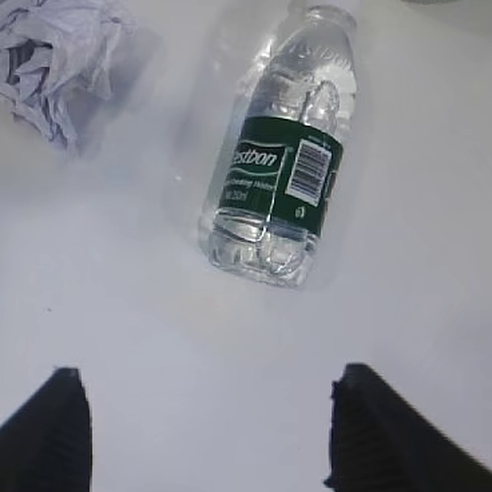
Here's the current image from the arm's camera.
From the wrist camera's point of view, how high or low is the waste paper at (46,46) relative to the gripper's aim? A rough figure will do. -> 31 millimetres up.
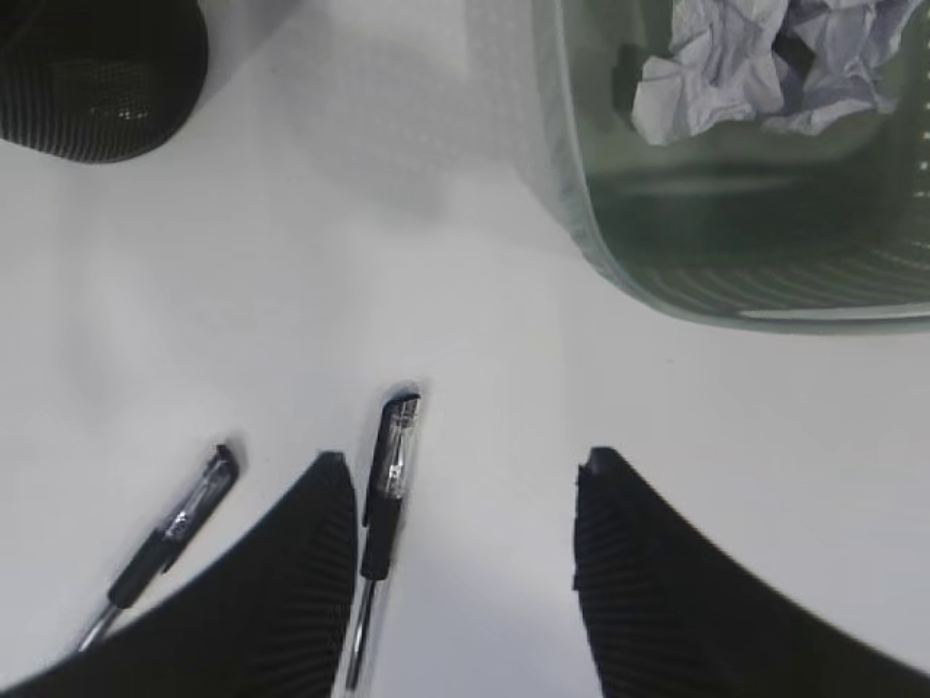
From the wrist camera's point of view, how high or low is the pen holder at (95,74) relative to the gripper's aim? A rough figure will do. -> 55 millimetres up.
